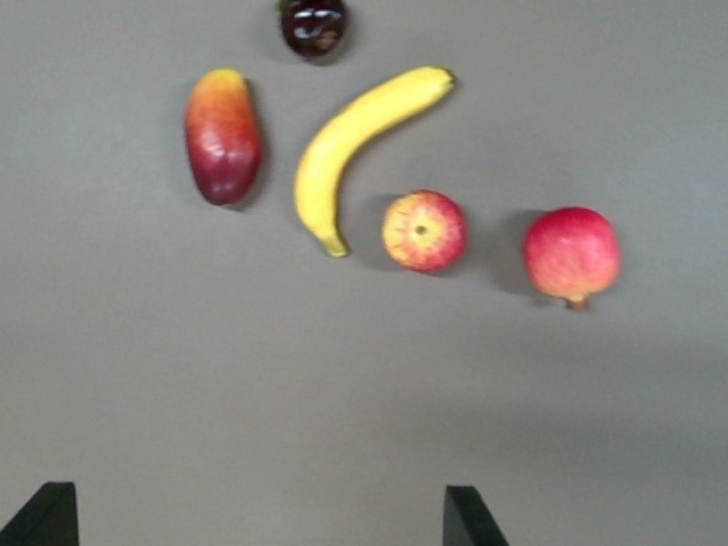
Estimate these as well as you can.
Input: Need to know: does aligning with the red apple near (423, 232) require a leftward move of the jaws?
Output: Nope
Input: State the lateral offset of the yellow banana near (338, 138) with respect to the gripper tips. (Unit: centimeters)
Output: 4.4 to the right
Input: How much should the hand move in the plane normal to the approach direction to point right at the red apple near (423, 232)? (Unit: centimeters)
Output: 11.3 to the right / 7.3 up
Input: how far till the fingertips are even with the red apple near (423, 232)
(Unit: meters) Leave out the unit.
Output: 0.361
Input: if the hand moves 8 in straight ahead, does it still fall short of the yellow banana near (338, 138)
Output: Yep
